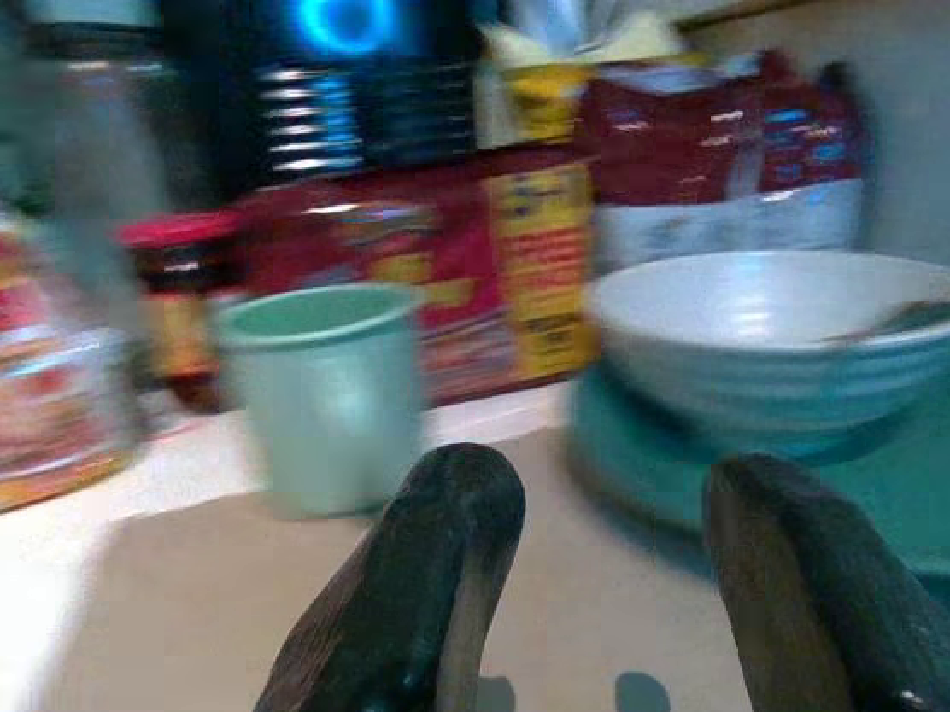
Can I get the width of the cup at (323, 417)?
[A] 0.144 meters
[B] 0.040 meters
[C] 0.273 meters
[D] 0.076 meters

D

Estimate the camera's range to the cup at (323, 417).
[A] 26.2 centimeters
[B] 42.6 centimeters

A

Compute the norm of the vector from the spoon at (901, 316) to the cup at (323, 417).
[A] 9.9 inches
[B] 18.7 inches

A

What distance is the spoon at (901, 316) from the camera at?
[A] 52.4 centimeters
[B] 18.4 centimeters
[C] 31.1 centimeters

C

